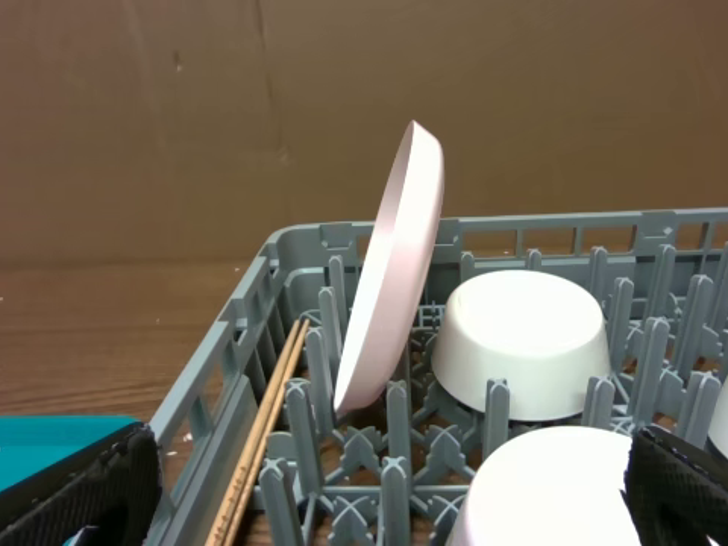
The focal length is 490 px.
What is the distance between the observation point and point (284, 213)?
2.038 ft

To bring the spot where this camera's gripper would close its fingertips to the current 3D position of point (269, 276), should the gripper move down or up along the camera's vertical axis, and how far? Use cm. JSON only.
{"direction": "up", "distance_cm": 3.1}

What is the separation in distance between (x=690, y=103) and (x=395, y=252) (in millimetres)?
493

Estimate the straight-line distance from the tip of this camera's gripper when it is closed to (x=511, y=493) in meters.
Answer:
0.113

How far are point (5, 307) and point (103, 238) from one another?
134mm

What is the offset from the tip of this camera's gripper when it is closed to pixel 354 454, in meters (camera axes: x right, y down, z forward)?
(-0.011, 0.077, 0.208)

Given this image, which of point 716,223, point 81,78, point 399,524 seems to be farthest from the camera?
point 81,78

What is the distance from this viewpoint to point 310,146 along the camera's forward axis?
0.582 meters

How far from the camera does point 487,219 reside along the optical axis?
16.74 inches

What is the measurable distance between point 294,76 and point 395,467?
0.467m

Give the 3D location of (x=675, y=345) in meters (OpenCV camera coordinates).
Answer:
(0.235, 0.054, 0.356)

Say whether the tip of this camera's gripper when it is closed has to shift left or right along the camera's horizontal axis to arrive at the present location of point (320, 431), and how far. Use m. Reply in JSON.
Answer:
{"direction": "left", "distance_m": 0.034}

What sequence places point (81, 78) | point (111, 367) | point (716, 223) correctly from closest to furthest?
point (716, 223) → point (111, 367) → point (81, 78)

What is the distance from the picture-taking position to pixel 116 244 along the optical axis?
661 mm

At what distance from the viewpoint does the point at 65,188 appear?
0.631m

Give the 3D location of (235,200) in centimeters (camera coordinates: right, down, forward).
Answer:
(-15.8, -8.9, 62.0)

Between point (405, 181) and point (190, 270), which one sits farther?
point (190, 270)

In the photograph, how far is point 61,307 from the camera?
571mm

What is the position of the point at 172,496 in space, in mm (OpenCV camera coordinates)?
(-90, 105, 236)

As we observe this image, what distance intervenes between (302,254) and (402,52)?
0.834 ft

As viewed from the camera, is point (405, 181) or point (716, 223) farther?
point (716, 223)

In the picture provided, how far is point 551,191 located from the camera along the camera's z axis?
1.901ft

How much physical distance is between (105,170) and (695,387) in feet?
2.100

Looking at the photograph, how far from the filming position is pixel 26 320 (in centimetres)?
54.7

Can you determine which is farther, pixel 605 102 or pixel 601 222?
pixel 605 102

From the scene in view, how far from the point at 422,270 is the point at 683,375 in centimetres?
25.9

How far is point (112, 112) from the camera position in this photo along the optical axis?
584 mm
